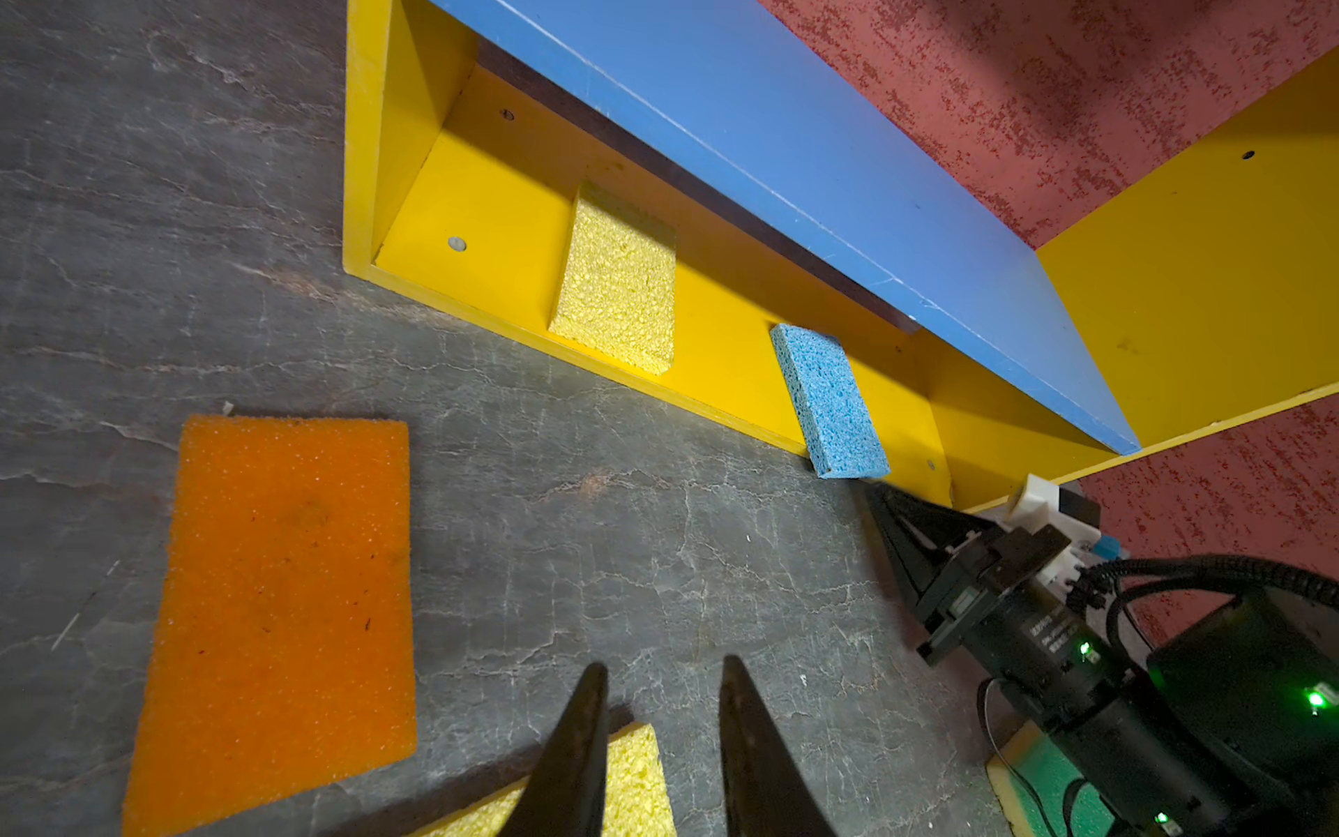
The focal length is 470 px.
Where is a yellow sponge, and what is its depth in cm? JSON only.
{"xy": [616, 298], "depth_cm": 28.7}
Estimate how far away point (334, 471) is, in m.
0.177
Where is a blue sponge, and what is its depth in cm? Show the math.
Position in the image: (844, 446)
Endpoints: (798, 327), (855, 476)
Size in the image = √((855 - 798)² + (476 - 327)²) = 160 px
Actual size ≈ 12.1 cm
Distance from the camera = focal length · actual size / size in the image = 470 · 12.1 / 160 = 35.5 cm
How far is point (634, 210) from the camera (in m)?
0.336
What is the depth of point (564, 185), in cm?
32.9
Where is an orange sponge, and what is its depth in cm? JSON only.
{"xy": [281, 669], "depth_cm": 14.7}
